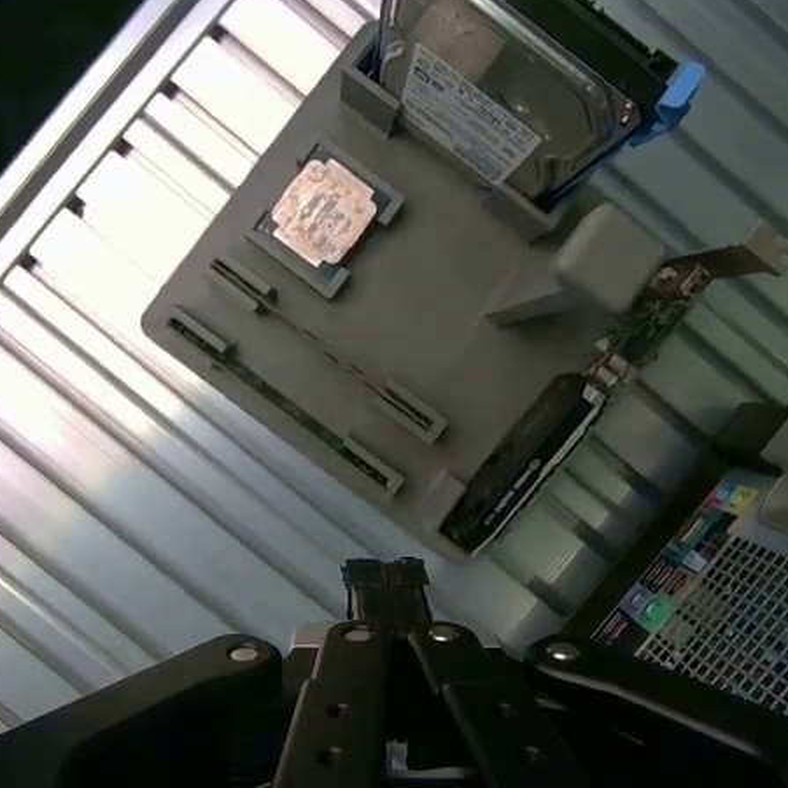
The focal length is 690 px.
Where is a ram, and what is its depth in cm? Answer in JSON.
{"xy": [328, 354], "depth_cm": 35.7}
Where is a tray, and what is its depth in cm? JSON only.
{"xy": [466, 298], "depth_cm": 36.3}
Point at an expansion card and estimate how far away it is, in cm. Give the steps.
Pixel: (534, 466)
Opposite edges: (441, 527), (766, 226)
Size in pixels = √((766 - 441)² + (527 - 226)²) = 443 px
True size ≈ 18.3 cm
Depth = focal length × true size / size in pixels = 690 × 18.3 / 443 = 28.5 cm
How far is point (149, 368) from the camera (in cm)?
37.1
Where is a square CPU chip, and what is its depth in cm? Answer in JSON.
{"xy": [324, 214], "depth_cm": 34.8}
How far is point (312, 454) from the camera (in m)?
0.362
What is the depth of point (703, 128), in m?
0.372
